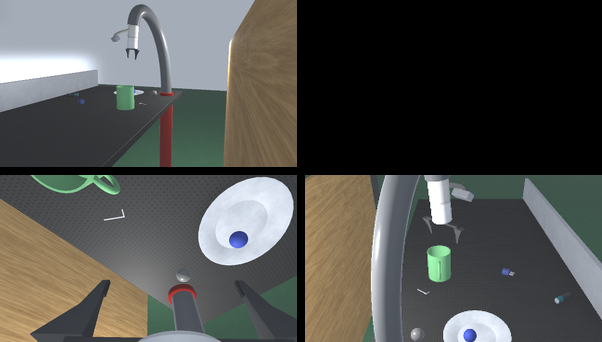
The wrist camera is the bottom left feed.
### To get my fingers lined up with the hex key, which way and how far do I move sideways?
left: 10.7 centimeters

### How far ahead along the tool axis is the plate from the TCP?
25.7 centimeters

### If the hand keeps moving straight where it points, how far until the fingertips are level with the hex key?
24.1 centimeters

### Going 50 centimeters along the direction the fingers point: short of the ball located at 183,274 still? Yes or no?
no

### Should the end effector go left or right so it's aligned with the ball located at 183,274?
right

